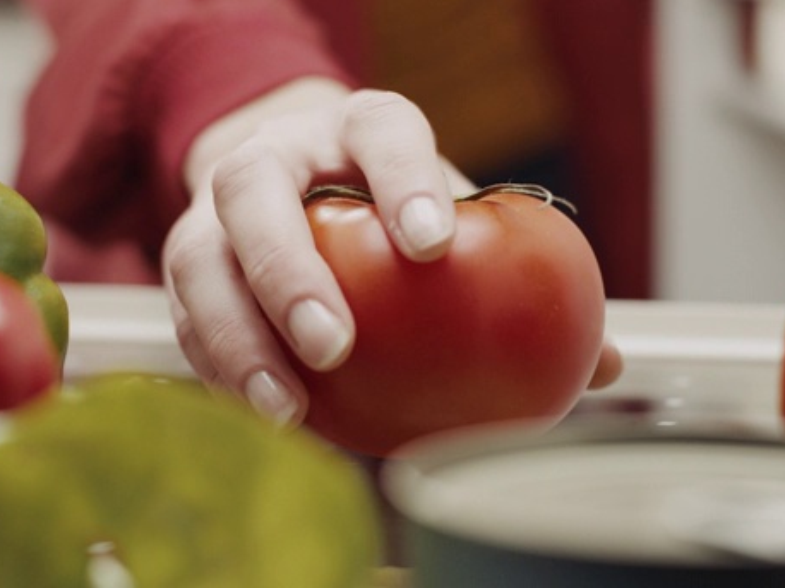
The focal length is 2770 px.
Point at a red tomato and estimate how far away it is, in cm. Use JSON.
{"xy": [456, 319], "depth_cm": 69.3}
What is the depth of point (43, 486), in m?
0.468
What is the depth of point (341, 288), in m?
0.706
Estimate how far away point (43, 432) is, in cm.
46.7
